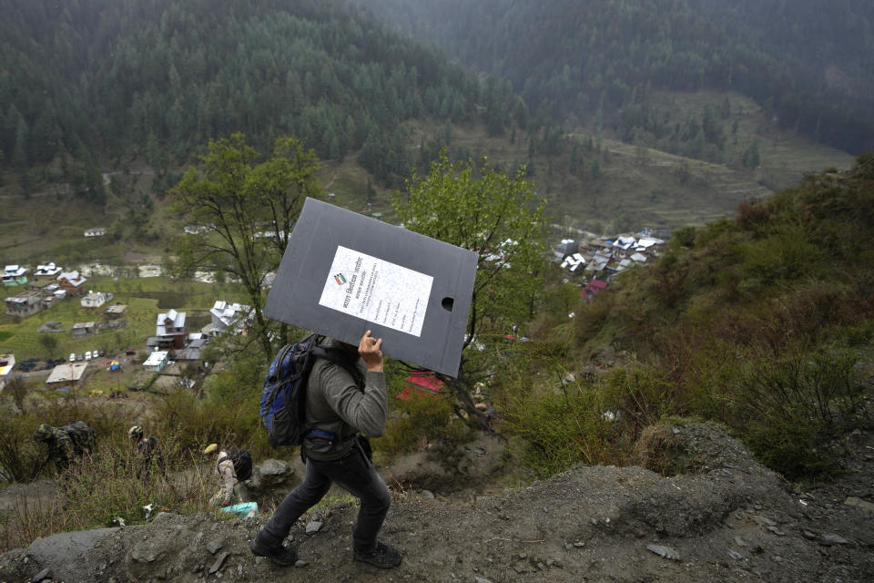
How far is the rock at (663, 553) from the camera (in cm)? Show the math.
Edges: (646, 547), (680, 556)
Physical size: about 24.4 cm
Size in the image = sqrt((680 - 646)^2 + (556 - 547)^2) = 35 px
Focal length: about 400 px
Depth = focal length * physical size / size in the image = 400 * 24.4 / 35 = 278.9 cm
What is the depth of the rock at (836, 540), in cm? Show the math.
Edges: (819, 540), (850, 541)
Physical size: about 21.2 cm
Size in the image = sqrt((850 - 819)^2 + (541 - 540)^2) = 31 px
Depth = focal length * physical size / size in the image = 400 * 21.2 / 31 = 273.5 cm
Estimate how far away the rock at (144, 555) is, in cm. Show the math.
Edges: (131, 556), (157, 556)
Physical size: about 18.0 cm
Size in the image = 157 - 131 = 26 px
Depth = focal length * physical size / size in the image = 400 * 18.0 / 26 = 276.9 cm
